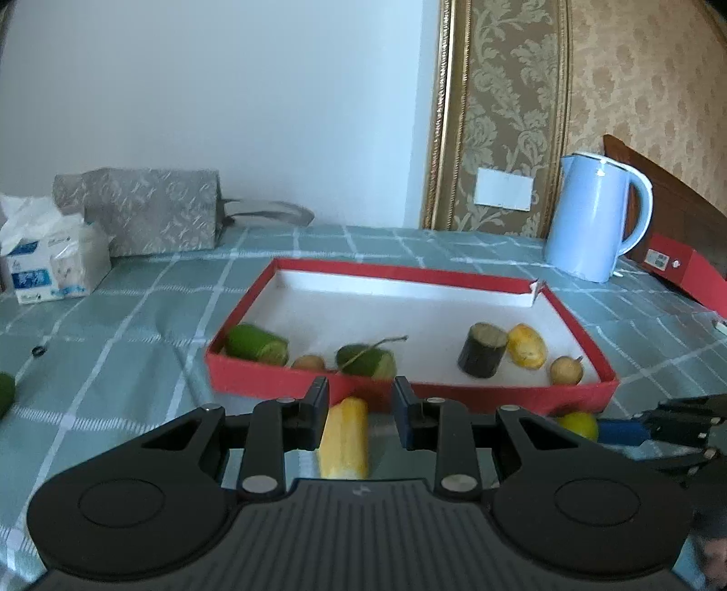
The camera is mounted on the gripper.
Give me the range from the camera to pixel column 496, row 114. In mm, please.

669

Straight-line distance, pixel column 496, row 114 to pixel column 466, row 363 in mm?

678

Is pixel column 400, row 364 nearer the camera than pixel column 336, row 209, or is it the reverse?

pixel column 400, row 364

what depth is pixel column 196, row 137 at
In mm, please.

640

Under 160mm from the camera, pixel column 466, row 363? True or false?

False

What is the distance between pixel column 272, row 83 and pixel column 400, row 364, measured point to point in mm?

682

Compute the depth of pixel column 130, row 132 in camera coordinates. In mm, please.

588

